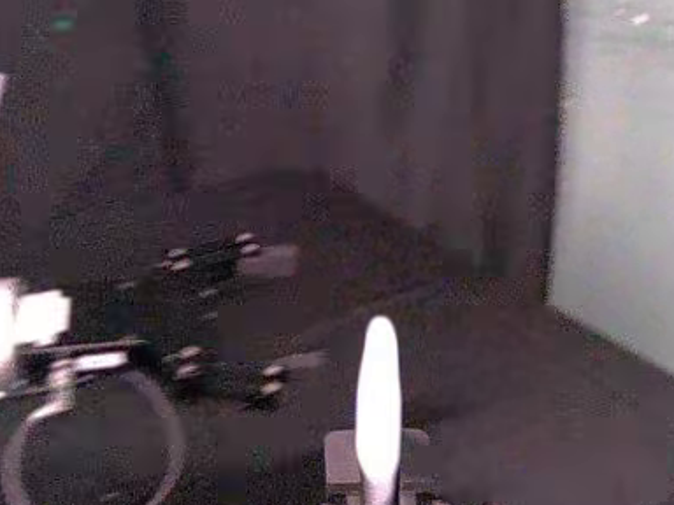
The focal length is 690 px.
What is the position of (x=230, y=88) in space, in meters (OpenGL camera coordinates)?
(-0.128, 0.197, -0.816)

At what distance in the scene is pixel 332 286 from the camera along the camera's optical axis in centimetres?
62.5

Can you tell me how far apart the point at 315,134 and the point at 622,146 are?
1.231ft

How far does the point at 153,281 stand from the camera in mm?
377

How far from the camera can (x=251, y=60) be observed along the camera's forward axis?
0.806 metres

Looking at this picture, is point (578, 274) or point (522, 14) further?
point (578, 274)

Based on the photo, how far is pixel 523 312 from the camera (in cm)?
56.9

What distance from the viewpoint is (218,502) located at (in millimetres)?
412

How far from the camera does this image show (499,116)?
0.867 m

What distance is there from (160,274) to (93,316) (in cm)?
4.2

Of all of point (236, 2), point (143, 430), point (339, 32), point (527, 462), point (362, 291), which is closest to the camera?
point (527, 462)

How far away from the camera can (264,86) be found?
0.828 meters

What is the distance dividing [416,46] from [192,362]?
600mm

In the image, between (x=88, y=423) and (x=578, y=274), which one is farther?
(x=578, y=274)

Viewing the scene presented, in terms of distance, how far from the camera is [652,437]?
438 mm

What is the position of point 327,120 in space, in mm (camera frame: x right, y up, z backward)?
(-12, 169, -871)

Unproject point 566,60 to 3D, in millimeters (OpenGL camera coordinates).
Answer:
(280, 235, -830)

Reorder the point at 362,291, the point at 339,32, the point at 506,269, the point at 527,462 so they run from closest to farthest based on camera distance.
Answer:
the point at 527,462 → the point at 362,291 → the point at 339,32 → the point at 506,269

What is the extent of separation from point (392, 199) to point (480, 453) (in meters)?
0.530

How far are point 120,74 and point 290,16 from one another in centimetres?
20.7

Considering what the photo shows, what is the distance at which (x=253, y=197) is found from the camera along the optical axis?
0.823 meters

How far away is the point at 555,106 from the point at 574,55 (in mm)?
70

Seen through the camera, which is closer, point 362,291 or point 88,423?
point 88,423
